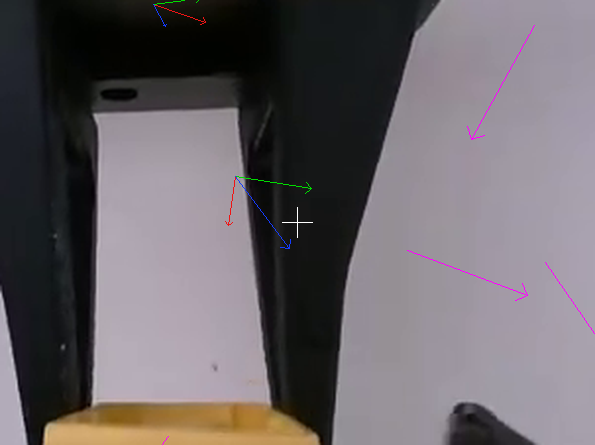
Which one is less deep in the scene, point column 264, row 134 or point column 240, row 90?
point column 264, row 134
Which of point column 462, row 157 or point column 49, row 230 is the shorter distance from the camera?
point column 49, row 230
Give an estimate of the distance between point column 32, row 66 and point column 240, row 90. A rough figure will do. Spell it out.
five centimetres
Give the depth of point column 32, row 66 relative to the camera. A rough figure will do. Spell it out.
ten centimetres
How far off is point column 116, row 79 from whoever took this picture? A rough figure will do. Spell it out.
thirteen centimetres
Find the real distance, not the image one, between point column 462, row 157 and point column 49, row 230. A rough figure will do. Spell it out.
twenty-seven centimetres
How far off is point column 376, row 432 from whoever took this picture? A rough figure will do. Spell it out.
thirty centimetres
